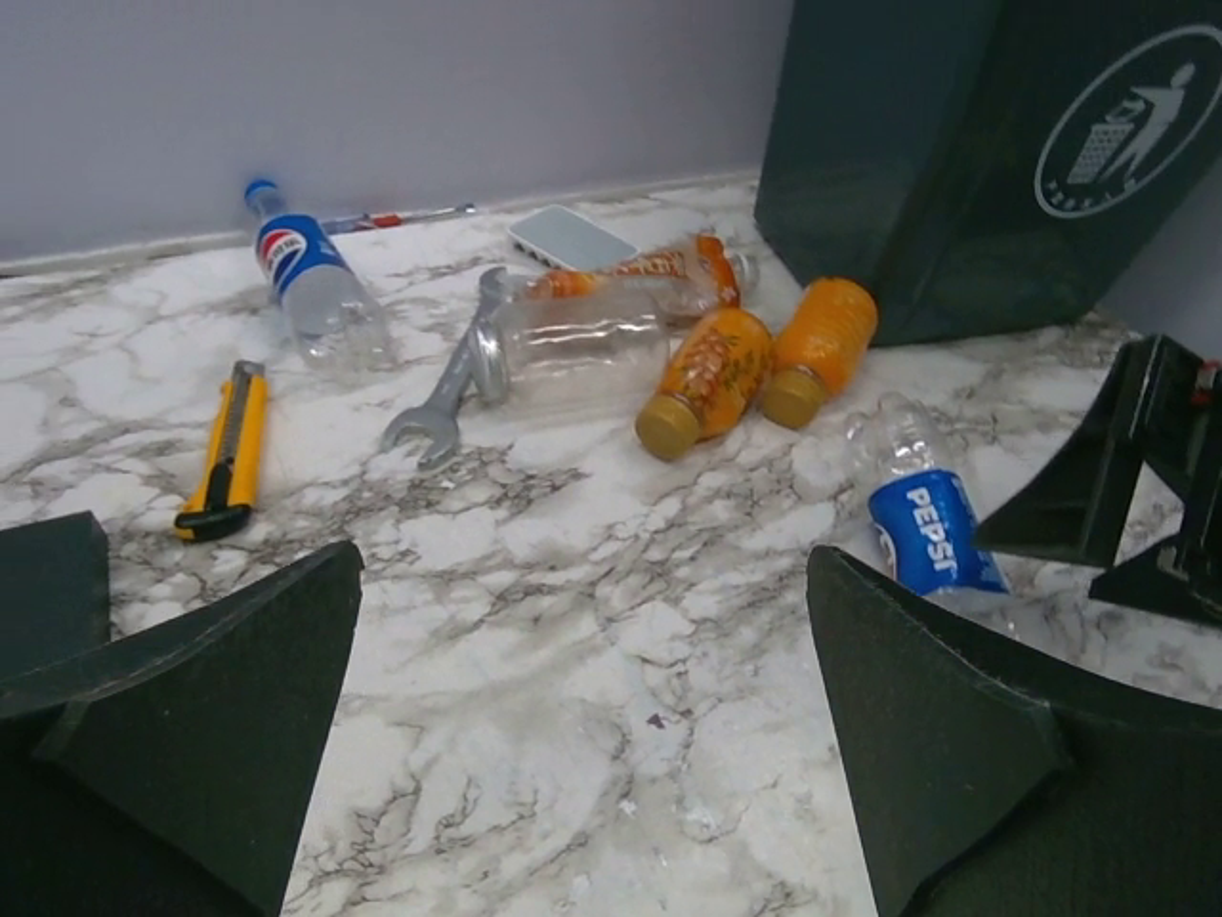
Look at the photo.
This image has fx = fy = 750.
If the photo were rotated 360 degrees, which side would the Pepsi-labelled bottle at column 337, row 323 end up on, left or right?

left

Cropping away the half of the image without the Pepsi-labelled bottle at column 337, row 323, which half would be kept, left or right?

left

